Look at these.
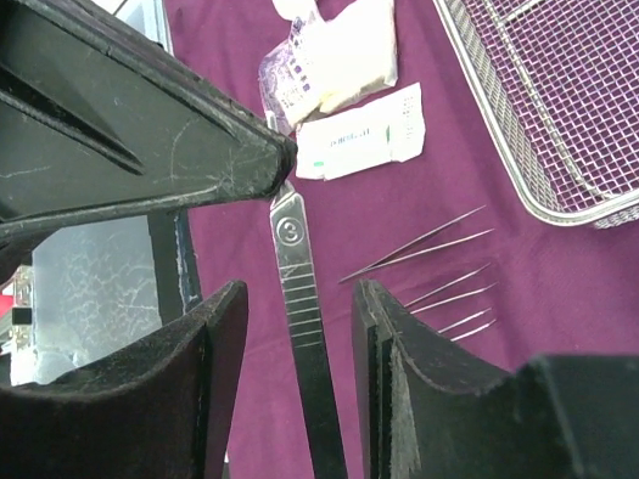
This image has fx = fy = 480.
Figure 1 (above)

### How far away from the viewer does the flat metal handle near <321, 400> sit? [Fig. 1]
4.8 inches

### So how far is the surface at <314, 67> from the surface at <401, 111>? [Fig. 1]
3.4 inches

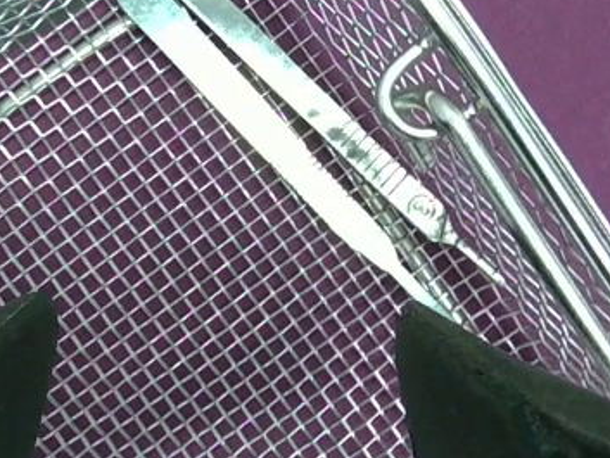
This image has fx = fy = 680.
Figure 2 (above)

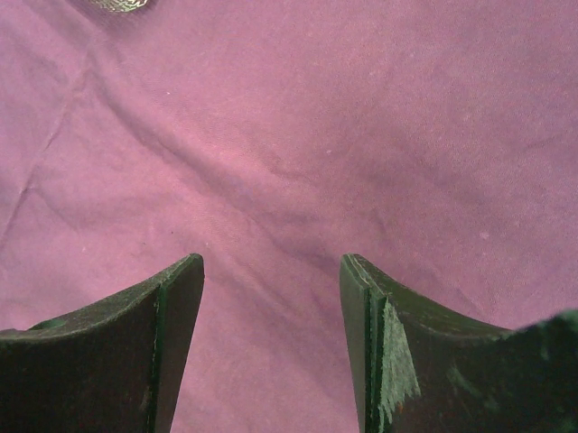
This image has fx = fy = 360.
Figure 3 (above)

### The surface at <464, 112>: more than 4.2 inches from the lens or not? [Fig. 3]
yep

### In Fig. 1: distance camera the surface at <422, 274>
13.6 inches

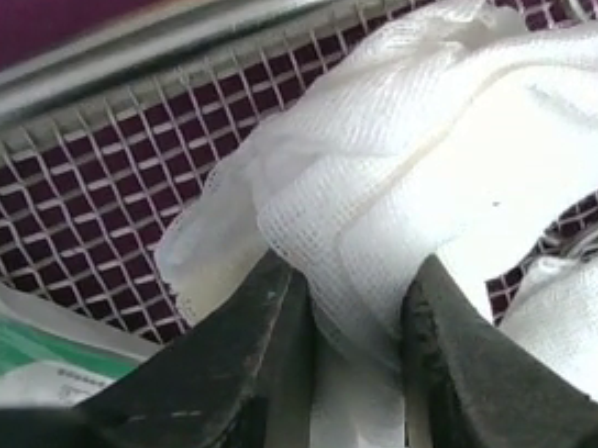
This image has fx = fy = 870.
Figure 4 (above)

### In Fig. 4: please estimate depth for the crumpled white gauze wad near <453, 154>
5.0 inches

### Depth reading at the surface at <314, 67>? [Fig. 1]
16.0 inches

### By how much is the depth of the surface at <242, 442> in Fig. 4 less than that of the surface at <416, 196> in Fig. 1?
11.5 inches

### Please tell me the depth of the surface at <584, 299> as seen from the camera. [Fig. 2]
5.2 inches

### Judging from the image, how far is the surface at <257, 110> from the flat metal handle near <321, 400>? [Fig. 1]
16.3 inches

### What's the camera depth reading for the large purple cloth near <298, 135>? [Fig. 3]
8.5 inches

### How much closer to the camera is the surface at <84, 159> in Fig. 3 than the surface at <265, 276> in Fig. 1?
7.2 inches

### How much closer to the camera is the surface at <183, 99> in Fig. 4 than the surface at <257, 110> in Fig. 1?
13.0 inches

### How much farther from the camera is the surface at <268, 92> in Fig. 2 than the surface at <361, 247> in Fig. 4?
2.2 inches

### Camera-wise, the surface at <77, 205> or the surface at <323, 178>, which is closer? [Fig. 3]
the surface at <323, 178>

